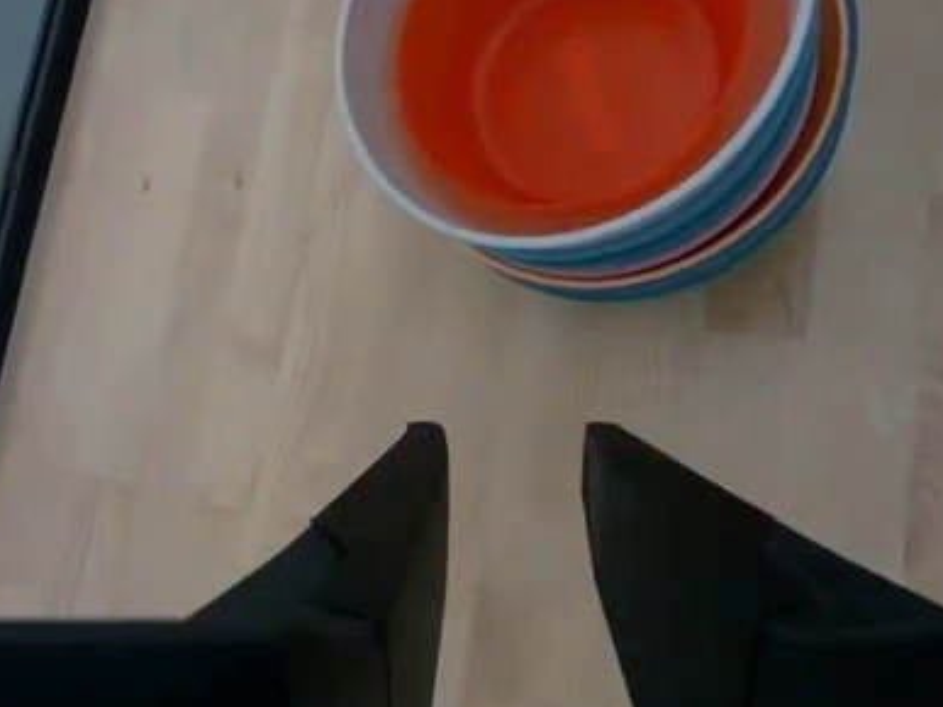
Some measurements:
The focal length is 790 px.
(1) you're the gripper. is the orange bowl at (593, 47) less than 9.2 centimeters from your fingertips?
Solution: no
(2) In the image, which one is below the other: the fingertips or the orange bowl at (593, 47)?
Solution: the fingertips
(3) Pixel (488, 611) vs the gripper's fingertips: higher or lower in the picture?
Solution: lower
